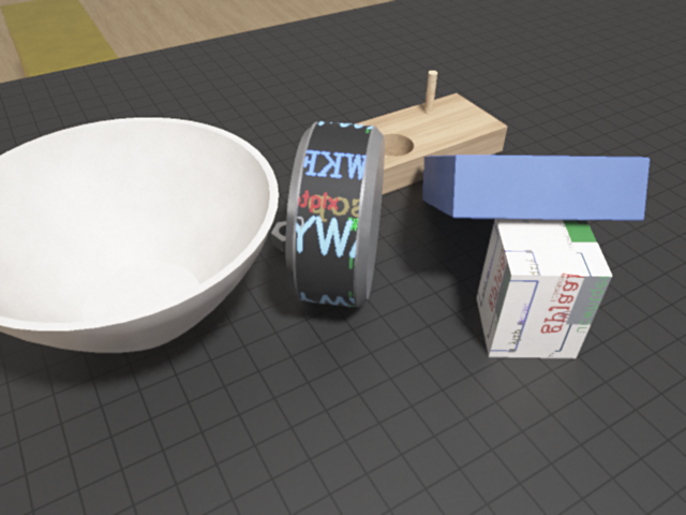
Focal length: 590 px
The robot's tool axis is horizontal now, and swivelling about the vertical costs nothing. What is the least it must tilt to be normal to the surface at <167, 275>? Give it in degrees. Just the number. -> 90
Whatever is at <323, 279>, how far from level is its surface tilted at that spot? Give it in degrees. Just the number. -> 88
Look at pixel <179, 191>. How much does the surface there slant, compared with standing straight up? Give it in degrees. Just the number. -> 34
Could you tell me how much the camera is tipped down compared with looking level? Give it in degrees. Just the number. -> 43
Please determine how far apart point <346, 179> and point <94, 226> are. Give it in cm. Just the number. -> 14.3
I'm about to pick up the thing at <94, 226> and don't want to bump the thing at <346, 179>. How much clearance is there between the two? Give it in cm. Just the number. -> 0.5
